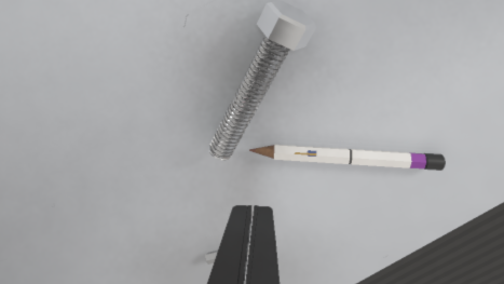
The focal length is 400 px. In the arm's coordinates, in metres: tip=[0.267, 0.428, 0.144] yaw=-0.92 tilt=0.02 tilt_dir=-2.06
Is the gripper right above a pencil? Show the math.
Pencil: at (353, 157)
Where the gripper would land: (265, 78)
Error right in the picture ≈ 0.057 m
Error up in the picture ≈ -0.049 m
Picture right, in the arm's axes = (cos(yaw), sin(yaw)) = (cos(-0.92), sin(-0.92)) = (0.606, -0.796)
Picture up, in the arm's axes = (-sin(yaw), cos(yaw)) = (0.796, 0.606)
Move = error right × picture right + error up × picture up = 0.057 × (0.606, -0.796) + (-0.049) × (0.796, 0.606) = (-0.004, -0.075) m
Target = tip + move = (0.267, 0.428) + (-0.004, -0.075) = (0.263, 0.353) m
Distance to move = √((-0.004)² + (-0.075)²) = 0.075 m
Lined up (within 0.02 m)? 0.075 ≥ 0.02, so no
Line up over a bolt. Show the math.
Bolt: at (262, 70)
Where the gripper would land: (265, 78)
Error right in the picture ≈ 0.000 m
Error up in the picture ≈ 0.015 m
Picture right, in the arm's axes = (cos(yaw), sin(yaw)) = (cos(-0.92), sin(-0.92)) = (0.606, -0.796)
Picture up, in the arm's axes = (-sin(yaw), cos(yaw)) = (0.796, 0.606)
Move = error right × picture right + error up × picture up = 0.000 × (0.606, -0.796) + 0.015 × (0.796, 0.606) = (0.012, 0.009) m
Target = tip + move = (0.267, 0.428) + (0.012, 0.009) = (0.279, 0.437) m
Distance to move = √(0.012² + 0.009²) = 0.015 m
Already lined up (within 0.02 m)? 0.015 < 0.02, so yes
